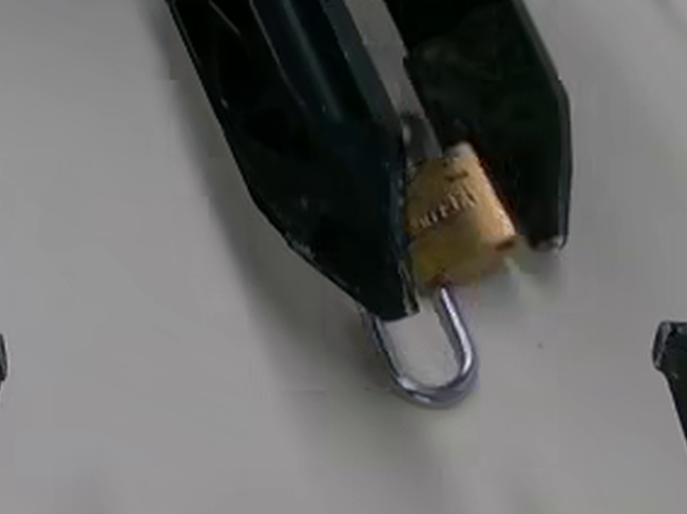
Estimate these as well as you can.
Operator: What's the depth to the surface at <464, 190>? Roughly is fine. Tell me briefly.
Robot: About 190mm from the camera.
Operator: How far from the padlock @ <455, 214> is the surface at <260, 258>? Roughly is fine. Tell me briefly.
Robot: Roughly 39mm.
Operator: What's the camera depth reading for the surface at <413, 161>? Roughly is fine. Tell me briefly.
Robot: Its depth is about 212mm.
